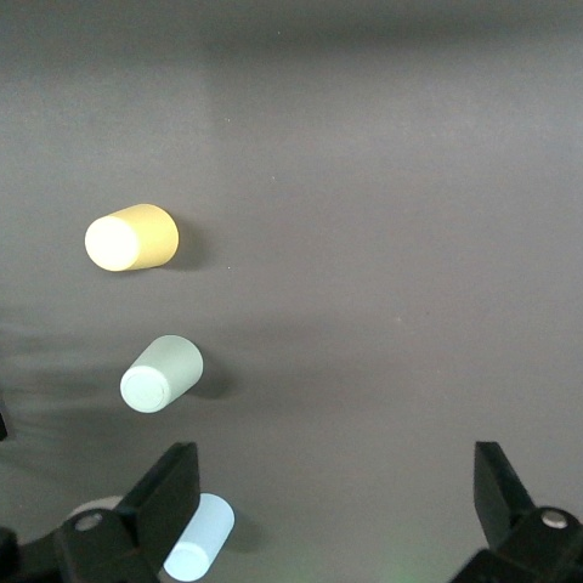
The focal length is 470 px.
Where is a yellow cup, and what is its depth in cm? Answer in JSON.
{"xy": [137, 237], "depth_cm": 48.8}
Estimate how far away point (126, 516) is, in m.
0.114
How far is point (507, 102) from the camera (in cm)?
53.0
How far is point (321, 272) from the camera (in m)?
0.574
